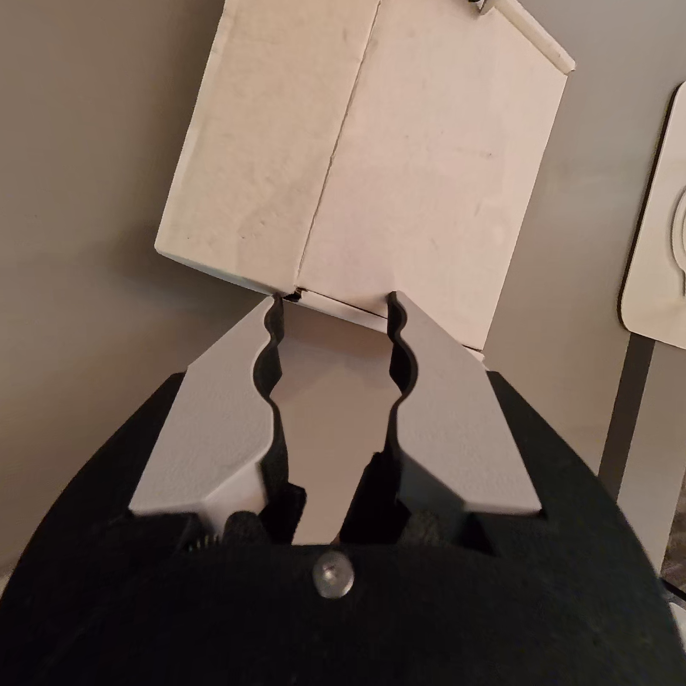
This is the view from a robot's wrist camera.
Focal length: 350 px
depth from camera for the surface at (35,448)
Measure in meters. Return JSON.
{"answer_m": 0.15}
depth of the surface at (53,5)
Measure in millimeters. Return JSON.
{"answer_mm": 126}
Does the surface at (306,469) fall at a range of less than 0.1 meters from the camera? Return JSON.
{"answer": false}
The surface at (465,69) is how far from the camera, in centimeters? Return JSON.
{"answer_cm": 15}
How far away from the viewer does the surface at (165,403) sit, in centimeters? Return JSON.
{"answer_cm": 8}
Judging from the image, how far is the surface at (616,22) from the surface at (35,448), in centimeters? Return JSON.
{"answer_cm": 45}
